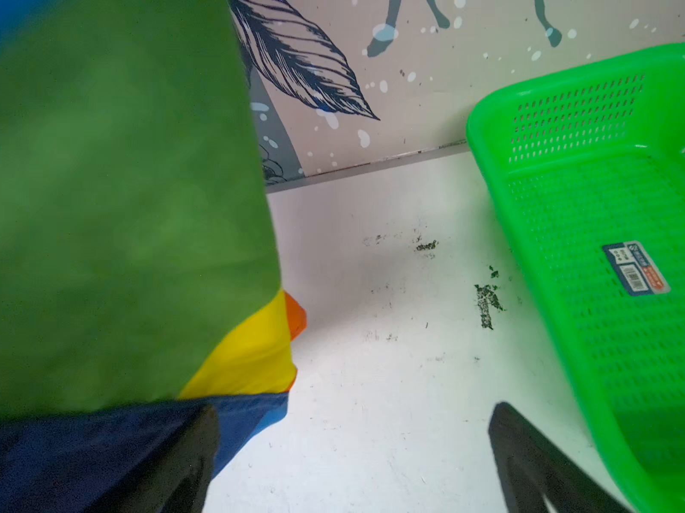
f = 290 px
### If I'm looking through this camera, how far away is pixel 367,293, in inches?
The depth is 13.4 in.

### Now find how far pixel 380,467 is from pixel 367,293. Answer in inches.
Somewhere around 6.2 in.

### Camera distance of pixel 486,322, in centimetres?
Roughly 28.7 cm from the viewpoint.

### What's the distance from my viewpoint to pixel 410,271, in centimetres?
Pixel 410,271 sits about 33.9 cm away.

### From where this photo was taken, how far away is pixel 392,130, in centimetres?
Maybe 43.7 cm.

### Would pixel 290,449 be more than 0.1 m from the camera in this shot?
Yes.

